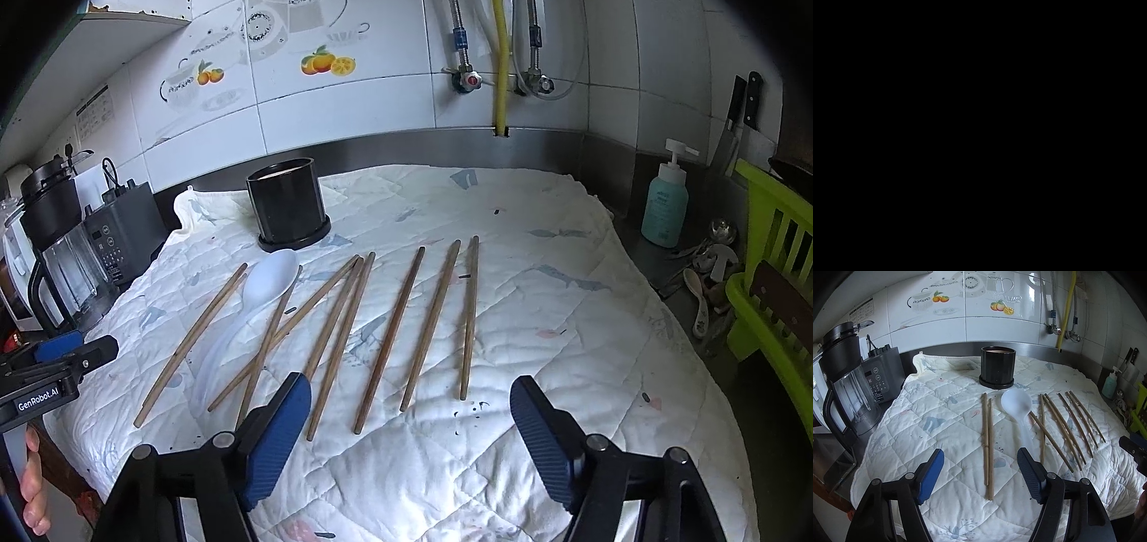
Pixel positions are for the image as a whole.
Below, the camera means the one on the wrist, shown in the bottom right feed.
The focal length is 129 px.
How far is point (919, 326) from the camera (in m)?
0.379
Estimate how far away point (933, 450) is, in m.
0.212
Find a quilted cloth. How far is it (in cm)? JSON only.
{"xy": [917, 437], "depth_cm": 23.1}
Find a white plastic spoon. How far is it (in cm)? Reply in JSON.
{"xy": [1016, 401], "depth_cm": 30.6}
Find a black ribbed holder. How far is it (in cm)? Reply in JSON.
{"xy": [997, 366], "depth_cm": 33.5}
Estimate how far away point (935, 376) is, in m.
0.452
